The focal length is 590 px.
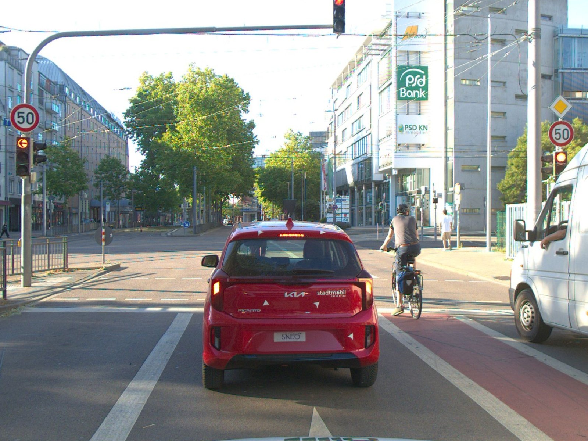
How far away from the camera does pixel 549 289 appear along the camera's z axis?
740cm

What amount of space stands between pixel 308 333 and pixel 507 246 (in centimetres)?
1871

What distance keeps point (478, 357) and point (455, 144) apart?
2283 inches

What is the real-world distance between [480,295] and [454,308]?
7.16ft

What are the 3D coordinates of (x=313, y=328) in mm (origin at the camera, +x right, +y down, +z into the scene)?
(167, 881, 5069)

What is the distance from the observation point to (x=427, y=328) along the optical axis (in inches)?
337

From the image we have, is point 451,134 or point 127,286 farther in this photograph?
point 451,134

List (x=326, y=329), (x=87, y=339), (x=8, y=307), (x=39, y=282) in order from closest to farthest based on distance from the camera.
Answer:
(x=326, y=329)
(x=87, y=339)
(x=8, y=307)
(x=39, y=282)

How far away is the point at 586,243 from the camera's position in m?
6.59

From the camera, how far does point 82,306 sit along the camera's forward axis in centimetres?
1025

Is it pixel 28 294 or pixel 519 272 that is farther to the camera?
pixel 28 294

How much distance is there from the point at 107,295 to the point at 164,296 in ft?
3.69

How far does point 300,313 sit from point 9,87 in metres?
83.5

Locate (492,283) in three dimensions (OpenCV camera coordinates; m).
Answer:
(5.05, 1.54, 15.07)

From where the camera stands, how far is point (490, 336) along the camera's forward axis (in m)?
8.08

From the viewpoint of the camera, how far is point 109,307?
1017cm

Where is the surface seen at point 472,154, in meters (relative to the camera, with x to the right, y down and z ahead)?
(18.80, -6.65, 62.34)

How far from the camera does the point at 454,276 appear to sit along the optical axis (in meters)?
16.7

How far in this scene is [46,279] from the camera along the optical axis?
1483cm

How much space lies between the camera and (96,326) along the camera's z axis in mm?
8521

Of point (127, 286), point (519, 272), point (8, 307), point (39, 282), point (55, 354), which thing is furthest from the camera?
point (39, 282)

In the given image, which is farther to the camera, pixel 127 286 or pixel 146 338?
pixel 127 286

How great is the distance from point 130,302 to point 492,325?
6307mm
